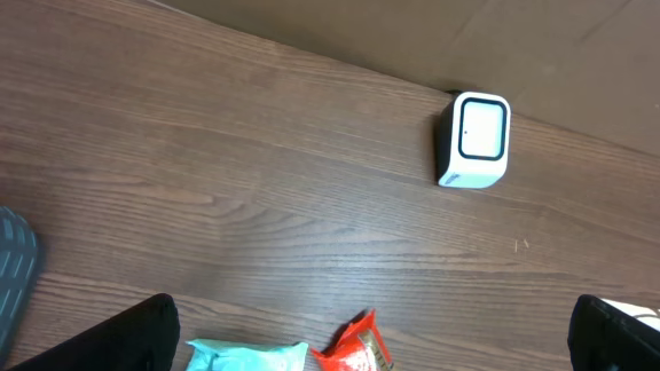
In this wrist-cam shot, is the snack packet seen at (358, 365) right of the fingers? no
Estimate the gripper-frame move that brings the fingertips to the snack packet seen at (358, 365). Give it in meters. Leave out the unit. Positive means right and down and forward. (-0.014, 0.329, 0.241)
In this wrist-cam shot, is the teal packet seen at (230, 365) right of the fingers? no
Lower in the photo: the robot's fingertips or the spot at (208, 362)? the spot at (208, 362)
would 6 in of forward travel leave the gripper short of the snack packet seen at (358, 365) yes
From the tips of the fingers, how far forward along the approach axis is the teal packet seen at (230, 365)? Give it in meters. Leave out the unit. 0.204
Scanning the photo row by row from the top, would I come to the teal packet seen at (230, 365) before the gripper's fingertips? no
